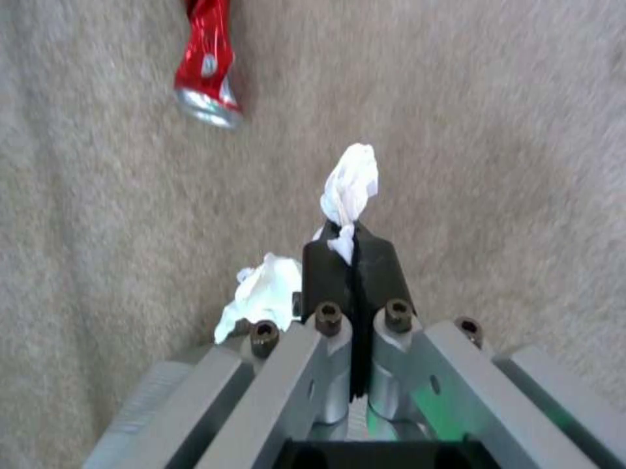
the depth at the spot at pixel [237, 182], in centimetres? 30.0
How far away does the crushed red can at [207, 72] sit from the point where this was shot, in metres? 0.232
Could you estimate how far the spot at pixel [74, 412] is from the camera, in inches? 18.8
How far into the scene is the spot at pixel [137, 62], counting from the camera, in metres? 0.291
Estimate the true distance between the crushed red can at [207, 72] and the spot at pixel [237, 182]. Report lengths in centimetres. 8.6
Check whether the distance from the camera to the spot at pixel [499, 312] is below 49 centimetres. Yes.
